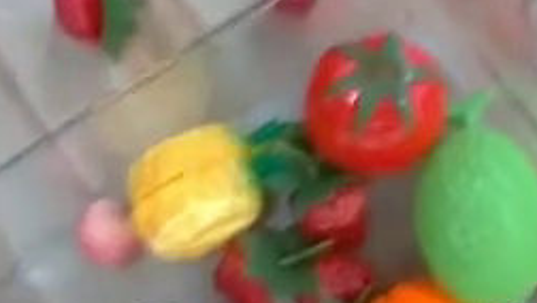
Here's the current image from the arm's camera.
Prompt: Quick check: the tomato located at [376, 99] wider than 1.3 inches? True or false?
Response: true

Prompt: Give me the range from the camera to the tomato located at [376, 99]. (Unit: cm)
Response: approximately 24.8 centimeters

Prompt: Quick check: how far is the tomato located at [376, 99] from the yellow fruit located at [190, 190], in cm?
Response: approximately 7.8 centimeters

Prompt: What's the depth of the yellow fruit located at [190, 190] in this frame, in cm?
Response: approximately 26.6 centimeters

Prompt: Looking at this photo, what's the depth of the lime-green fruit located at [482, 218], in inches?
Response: approximately 9.8 inches

